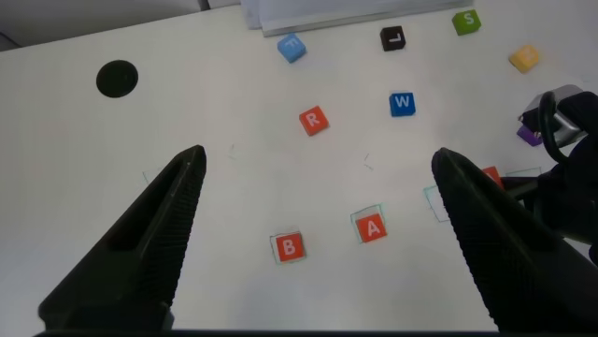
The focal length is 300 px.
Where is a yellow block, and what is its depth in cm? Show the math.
Pixel: (524, 59)
Edge pixels: (516, 66), (534, 49)
Size in pixels = √((534 − 516)² + (66 − 49)²) = 25 px
Physical size ≈ 3.6 cm
Depth = focal length × physical size / size in pixels = 300 × 3.6 / 25 = 43.2 cm
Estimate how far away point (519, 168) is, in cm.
42.2
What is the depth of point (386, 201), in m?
0.405
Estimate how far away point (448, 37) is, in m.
0.460
